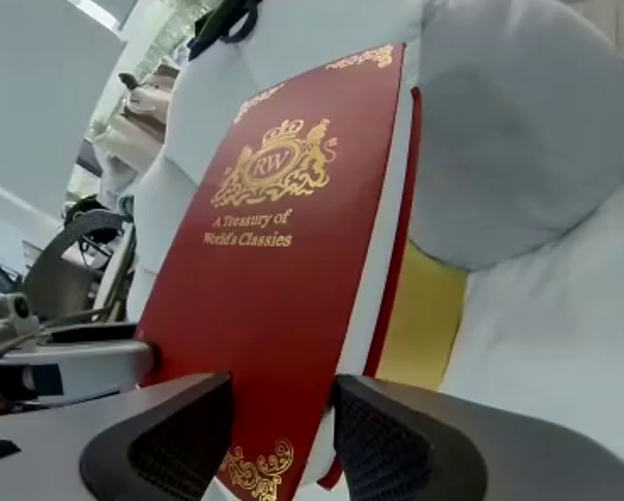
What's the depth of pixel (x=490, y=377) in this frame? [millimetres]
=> Approx. 232 mm
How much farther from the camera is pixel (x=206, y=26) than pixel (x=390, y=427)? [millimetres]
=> Approx. 224 mm
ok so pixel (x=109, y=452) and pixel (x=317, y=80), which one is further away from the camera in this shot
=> Pixel (x=317, y=80)
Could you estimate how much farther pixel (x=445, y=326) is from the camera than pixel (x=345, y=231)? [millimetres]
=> Approx. 188 mm
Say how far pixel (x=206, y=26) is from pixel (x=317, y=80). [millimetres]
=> Approx. 312 mm
